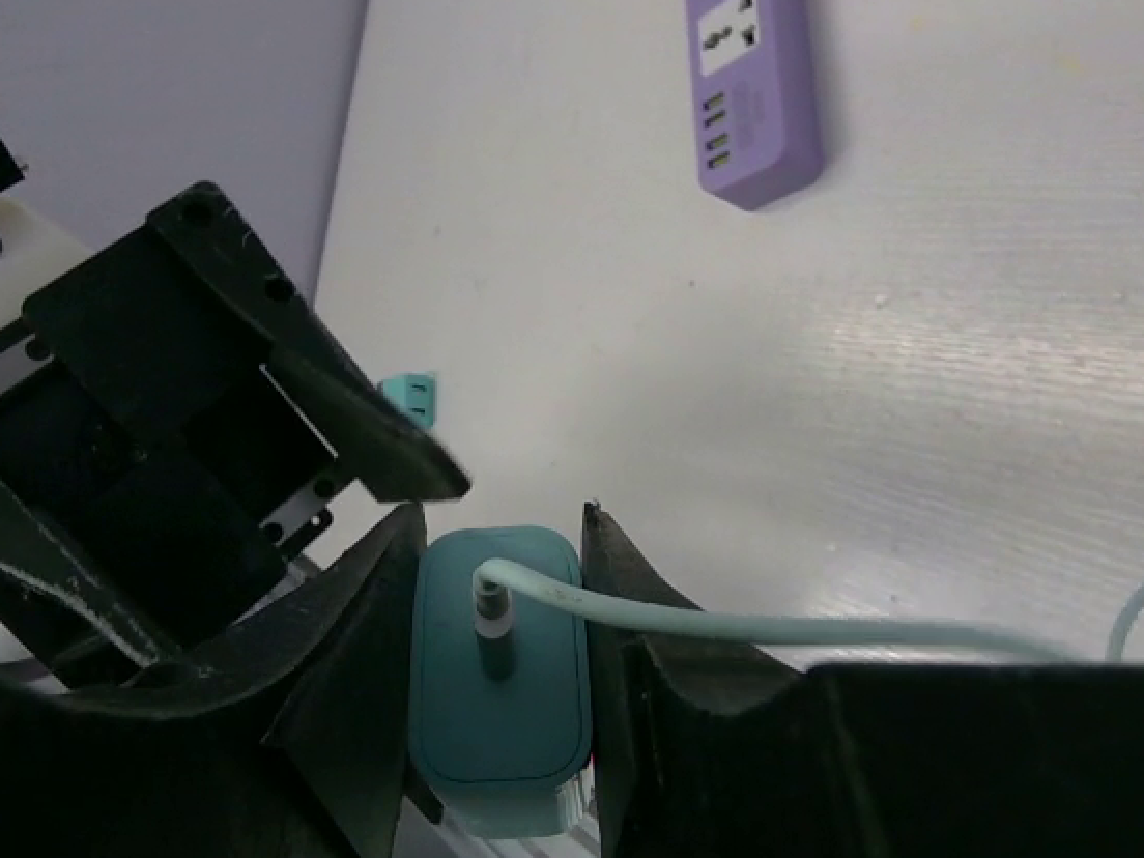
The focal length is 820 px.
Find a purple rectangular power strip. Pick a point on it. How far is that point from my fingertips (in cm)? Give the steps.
Where the fingertips would meet: at (503, 526), depth ≈ 14.9 cm
Purple rectangular power strip: at (753, 56), depth ≈ 37.7 cm
Forward = object depth - fingertip depth = 37.7 - 14.9 = 22.8 cm
Right of the fingertips ≈ 10.8 cm
Down from the fingertips ≈ -19.0 cm
Distance = √(forward² + right² + down²) = √(22.8² + 10.8² + (-19.0)²) = 31.6 cm
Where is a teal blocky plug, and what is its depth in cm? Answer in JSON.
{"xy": [500, 707], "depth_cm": 12.3}
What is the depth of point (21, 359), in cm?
21.2
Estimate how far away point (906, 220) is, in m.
0.34
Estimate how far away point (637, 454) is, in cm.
45.0
